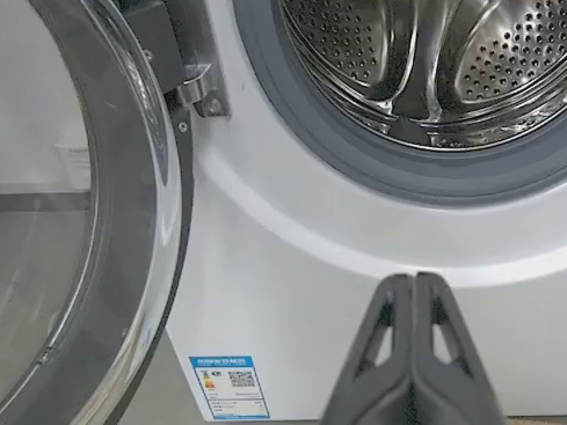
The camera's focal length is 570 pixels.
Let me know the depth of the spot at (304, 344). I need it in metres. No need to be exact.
0.58 metres
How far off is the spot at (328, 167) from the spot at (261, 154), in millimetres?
56 millimetres
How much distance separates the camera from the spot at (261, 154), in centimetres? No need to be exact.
50 centimetres
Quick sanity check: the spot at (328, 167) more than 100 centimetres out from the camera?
No
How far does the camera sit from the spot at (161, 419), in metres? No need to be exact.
0.74 metres
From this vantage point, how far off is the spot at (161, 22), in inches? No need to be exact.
16 inches
